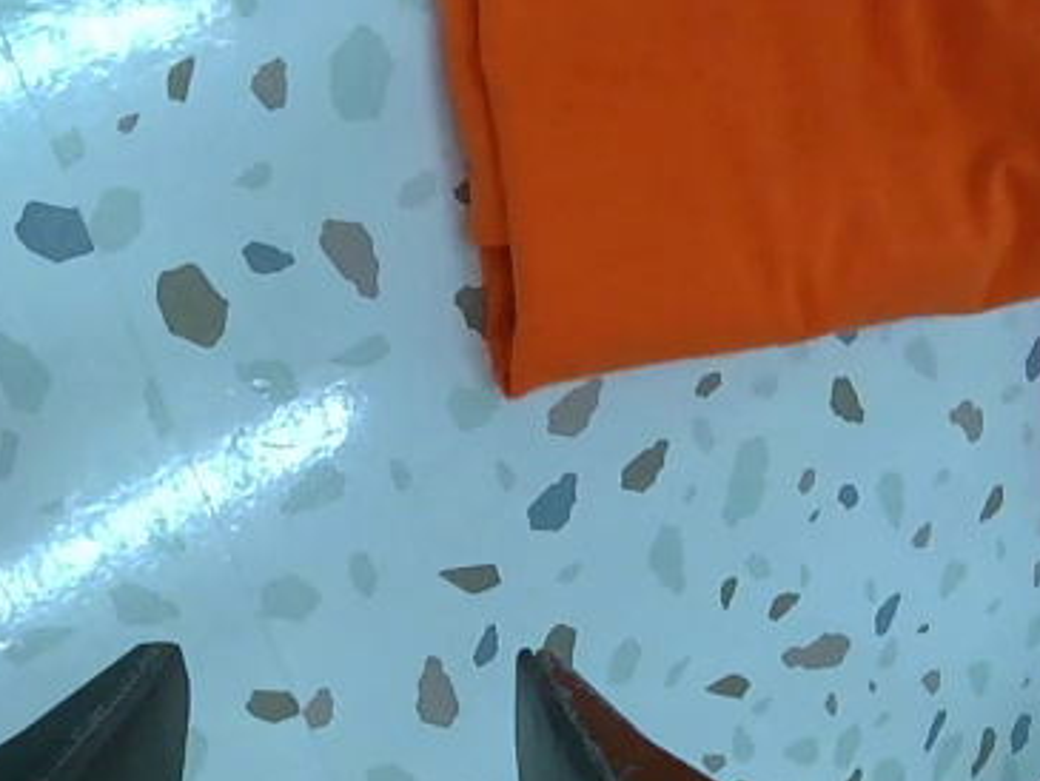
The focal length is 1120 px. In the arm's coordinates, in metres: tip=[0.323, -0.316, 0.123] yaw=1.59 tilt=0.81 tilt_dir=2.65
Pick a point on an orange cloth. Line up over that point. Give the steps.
Orange cloth: at (810, 61)
Where the gripper would land: (136, 521)
Offset right in the picture ≈ 0.172 m
Offset up in the picture ≈ 0.111 m
Picture right, in the arm's axes = (cos(yaw), sin(yaw)) = (cos(1.59), sin(1.59)) = (-0.019, 1.000)
Picture up, in the arm's axes = (-sin(yaw), cos(yaw)) = (-1.000, -0.019)
Move = offset right × picture right + offset up × picture up = 0.172 × (-0.019, 1.000) + 0.111 × (-1.000, -0.019) = (-0.114, 0.170) m
New position = tip + move = (0.323, -0.316) + (-0.114, 0.170) = (0.209, -0.146) m
Length of the move = √((-0.114)² + 0.170²) = 0.205 m
Already lined up (within 0.02 m)? 0.205 ≥ 0.02, so no
